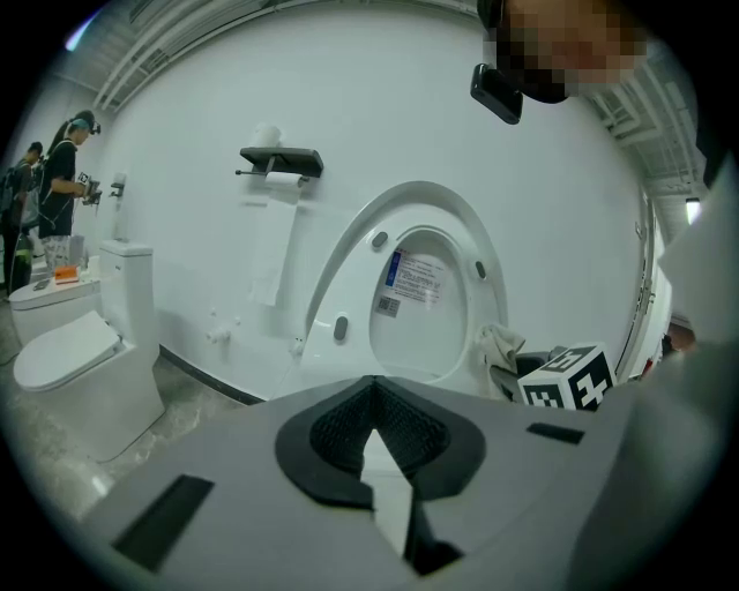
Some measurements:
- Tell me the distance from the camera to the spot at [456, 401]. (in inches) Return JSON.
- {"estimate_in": 3.0}
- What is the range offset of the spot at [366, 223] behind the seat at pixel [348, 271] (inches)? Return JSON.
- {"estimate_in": 1.9}
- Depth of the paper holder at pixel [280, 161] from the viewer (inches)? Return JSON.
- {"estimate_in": 17.9}
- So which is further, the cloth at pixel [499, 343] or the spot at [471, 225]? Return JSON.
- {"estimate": "spot at [471, 225]"}
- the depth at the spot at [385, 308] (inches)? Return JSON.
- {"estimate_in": 14.7}
